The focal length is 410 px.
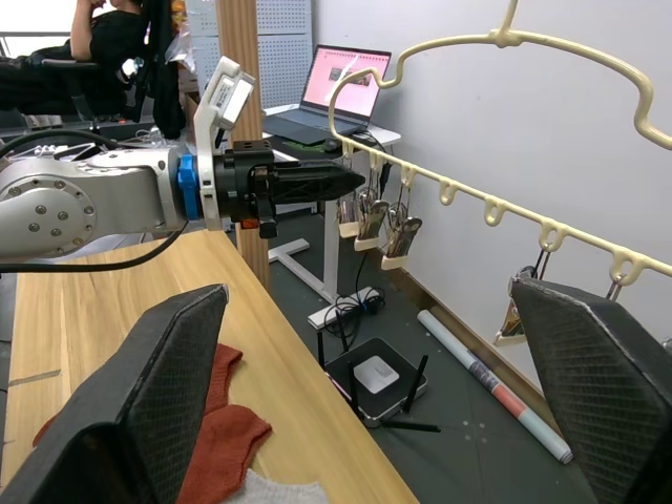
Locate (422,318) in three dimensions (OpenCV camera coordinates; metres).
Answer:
(0.312, 0.253, 1.498)

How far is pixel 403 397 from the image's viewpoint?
1160 millimetres

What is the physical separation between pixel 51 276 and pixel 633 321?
2.157ft

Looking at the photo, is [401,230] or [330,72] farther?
[330,72]

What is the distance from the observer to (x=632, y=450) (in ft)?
0.21

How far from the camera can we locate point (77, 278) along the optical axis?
55.5 centimetres

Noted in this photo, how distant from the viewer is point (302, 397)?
0.42 metres

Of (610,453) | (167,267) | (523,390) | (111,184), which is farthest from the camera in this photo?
(523,390)

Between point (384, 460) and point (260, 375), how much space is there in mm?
155

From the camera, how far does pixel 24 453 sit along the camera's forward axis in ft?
1.17

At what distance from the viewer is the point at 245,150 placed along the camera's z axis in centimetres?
30.6

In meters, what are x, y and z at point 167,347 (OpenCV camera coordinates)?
(-0.029, 0.017, 0.070)

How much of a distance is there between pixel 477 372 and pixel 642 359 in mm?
1354

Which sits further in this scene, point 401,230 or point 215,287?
point 401,230

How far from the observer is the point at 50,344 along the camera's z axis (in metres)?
0.46

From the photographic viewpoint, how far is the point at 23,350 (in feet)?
1.48

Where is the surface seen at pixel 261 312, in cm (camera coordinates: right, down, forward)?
(-9.6, 8.1, 52.7)

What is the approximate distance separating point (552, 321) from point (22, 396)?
19.44 inches

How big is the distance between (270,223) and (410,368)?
1.07m

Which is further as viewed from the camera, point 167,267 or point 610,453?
point 167,267

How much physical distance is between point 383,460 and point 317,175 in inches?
10.34

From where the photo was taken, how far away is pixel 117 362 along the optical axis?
2.59 inches

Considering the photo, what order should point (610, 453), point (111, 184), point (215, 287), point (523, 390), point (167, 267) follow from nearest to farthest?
point (610, 453) < point (215, 287) < point (111, 184) < point (167, 267) < point (523, 390)
